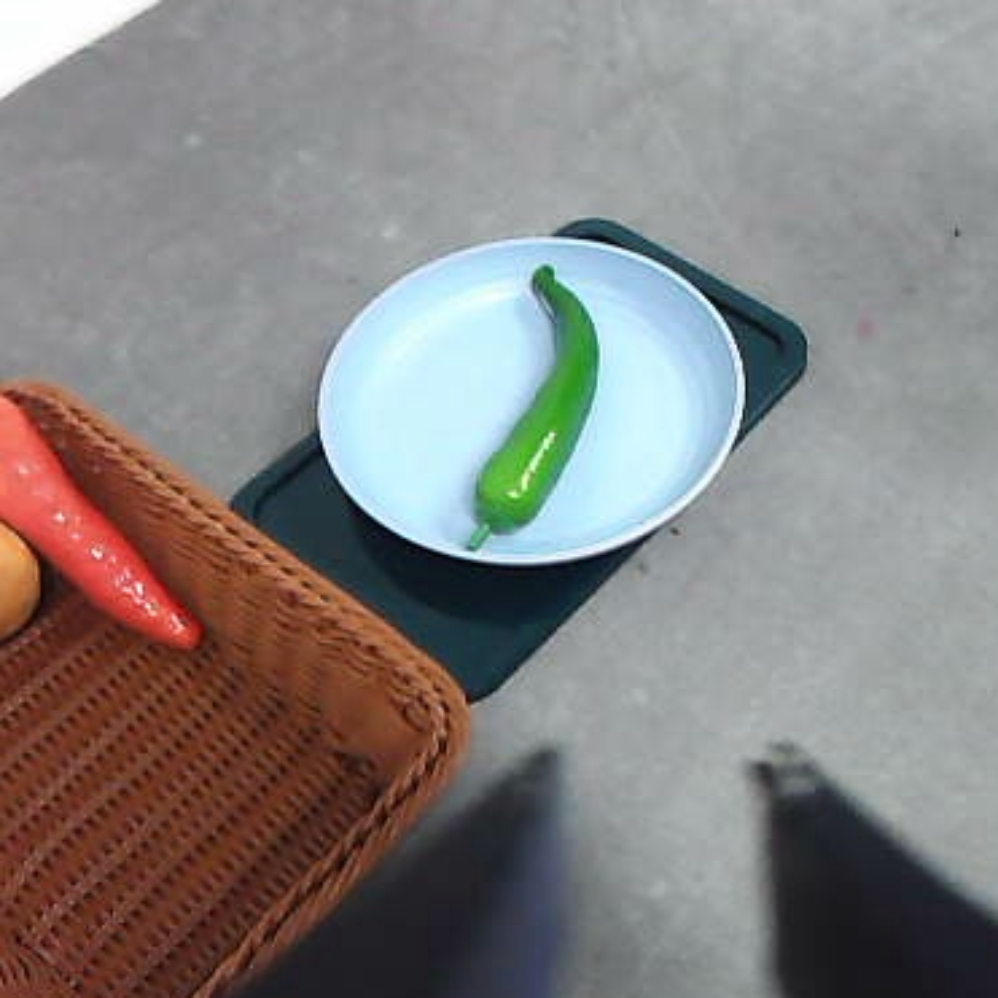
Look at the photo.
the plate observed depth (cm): 61.5
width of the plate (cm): 20.0
